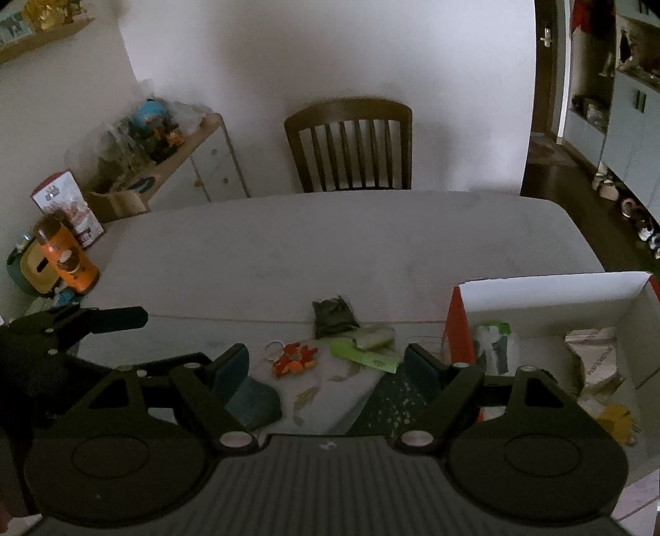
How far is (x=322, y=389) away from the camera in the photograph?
0.32 m

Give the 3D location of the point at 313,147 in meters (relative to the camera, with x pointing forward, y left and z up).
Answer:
(1.069, 0.059, 0.481)

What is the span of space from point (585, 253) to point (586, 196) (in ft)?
6.27

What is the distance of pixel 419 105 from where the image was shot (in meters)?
0.98

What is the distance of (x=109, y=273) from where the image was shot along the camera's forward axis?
544 millimetres

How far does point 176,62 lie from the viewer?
877 mm

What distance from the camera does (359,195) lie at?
0.56 meters

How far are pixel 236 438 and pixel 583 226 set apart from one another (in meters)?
2.10

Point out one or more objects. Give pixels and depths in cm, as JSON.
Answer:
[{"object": "red box", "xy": [548, 288], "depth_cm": 24.8}, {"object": "dark patterned mat", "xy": [392, 403], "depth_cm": 29.6}, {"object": "orange bottle", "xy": [66, 255], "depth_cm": 44.8}, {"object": "keychain", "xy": [294, 358], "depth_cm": 34.4}, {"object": "low cabinet", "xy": [197, 152], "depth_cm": 94.1}, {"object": "wooden chair", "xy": [350, 144], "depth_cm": 107.8}]

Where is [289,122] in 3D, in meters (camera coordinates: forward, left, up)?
(0.964, 0.139, 0.537)

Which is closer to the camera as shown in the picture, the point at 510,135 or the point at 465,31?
the point at 465,31

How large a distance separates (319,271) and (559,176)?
7.582 feet

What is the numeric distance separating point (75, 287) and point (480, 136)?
4.580 feet

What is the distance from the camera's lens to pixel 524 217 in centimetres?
45.0

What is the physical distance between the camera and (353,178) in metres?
1.17

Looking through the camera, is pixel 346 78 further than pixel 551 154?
No

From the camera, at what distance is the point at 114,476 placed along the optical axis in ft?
0.12

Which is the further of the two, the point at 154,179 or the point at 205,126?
the point at 205,126
